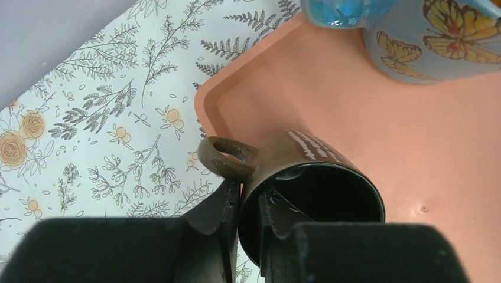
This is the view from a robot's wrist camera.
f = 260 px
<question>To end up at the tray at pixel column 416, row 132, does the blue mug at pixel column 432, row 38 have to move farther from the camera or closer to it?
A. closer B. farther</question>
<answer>B</answer>
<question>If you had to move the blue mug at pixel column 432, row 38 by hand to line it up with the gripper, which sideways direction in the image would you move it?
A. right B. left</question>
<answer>B</answer>
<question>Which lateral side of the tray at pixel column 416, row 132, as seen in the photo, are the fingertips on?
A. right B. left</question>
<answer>B</answer>
